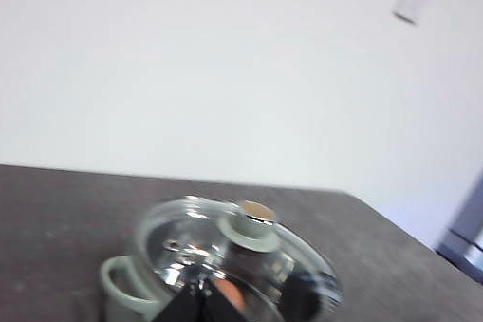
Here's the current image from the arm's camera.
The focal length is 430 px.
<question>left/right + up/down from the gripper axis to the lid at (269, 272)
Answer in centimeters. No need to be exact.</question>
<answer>Move the gripper 9 centimeters to the right and 19 centimeters down.</answer>
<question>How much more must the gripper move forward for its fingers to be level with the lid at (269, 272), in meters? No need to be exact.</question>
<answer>Estimated 0.35 meters.</answer>
